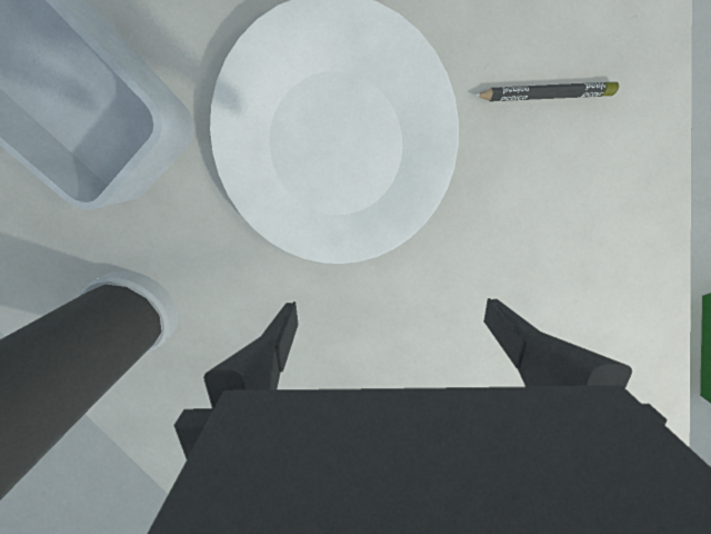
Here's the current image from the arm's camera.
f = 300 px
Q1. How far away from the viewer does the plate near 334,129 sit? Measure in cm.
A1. 24.6 cm

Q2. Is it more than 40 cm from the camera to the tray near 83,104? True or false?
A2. False

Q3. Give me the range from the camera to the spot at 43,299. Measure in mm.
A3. 314 mm

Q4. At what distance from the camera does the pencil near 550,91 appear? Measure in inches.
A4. 9.1 in

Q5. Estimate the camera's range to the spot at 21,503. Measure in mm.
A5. 1685 mm

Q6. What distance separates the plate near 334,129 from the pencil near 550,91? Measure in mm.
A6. 171 mm

